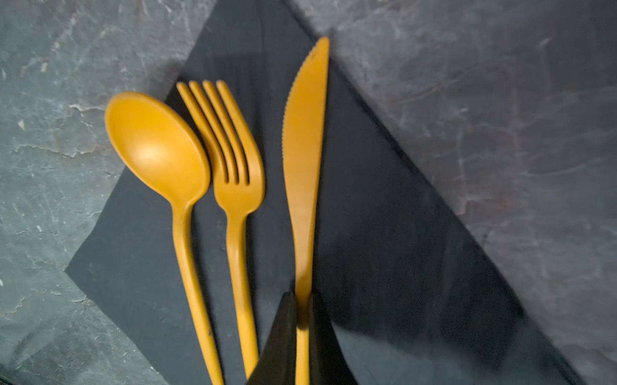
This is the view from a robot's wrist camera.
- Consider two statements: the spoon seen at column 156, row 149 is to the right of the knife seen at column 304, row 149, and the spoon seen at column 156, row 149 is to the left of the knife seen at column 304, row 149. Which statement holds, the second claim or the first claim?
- the second claim
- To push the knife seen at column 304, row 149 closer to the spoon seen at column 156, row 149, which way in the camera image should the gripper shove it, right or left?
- left
